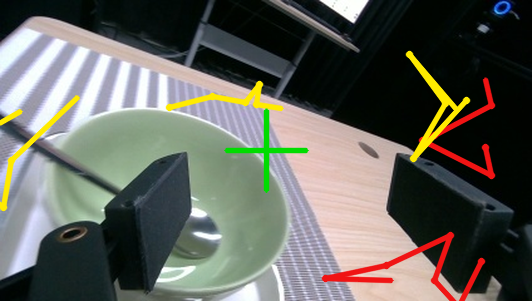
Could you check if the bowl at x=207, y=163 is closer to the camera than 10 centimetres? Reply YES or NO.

NO.

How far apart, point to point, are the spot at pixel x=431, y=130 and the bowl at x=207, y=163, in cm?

165.3 centimetres.

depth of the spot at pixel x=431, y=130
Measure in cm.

152.9 centimetres.

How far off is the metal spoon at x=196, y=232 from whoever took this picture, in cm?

18.3 centimetres.

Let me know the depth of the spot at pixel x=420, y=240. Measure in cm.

8.4 centimetres.

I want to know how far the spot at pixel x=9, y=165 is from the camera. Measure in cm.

17.3 centimetres.

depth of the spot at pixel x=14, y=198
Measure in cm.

15.9 centimetres.

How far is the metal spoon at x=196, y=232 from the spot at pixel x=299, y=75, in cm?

256.1 centimetres.

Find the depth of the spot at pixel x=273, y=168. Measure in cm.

32.2 centimetres.

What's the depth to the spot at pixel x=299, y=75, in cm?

259.8 centimetres.

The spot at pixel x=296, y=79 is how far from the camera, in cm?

262.1 centimetres.

